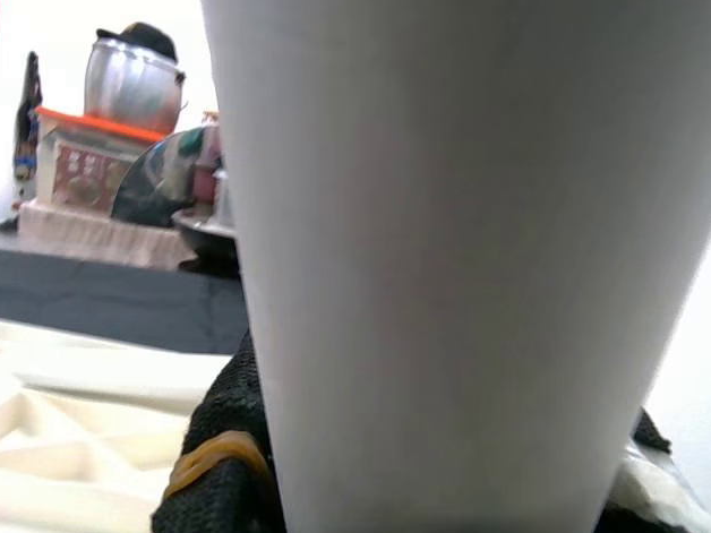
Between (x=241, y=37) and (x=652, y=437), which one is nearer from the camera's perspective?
(x=241, y=37)

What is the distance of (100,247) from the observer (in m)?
1.136

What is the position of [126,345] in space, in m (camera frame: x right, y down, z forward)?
(-0.263, 0.091, 0.523)

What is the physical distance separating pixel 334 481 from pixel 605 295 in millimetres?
41

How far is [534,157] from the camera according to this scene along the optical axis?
4.2 centimetres

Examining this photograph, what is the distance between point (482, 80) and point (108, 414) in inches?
18.06

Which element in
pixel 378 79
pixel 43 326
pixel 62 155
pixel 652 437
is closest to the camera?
pixel 378 79

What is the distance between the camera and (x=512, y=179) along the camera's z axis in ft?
0.139

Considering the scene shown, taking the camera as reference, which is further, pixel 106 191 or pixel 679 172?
pixel 106 191

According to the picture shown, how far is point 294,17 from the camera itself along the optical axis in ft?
0.135

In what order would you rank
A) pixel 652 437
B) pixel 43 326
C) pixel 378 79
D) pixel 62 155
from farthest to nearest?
pixel 62 155 → pixel 43 326 → pixel 652 437 → pixel 378 79

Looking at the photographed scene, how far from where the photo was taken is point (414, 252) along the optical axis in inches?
1.81

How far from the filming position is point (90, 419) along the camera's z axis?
39.3cm

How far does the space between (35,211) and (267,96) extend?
1.285 meters

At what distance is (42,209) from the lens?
1085 millimetres

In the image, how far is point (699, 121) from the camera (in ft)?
0.136

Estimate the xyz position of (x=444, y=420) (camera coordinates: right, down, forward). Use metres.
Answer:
(0.010, 0.018, 0.054)

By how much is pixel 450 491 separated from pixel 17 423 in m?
0.443

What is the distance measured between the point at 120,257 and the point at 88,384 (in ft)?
2.635

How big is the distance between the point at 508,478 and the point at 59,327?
2.150ft

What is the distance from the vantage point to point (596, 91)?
0.040 m

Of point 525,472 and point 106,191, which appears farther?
point 106,191

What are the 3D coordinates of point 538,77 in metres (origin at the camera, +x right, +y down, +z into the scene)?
(0.016, -0.016, 0.039)
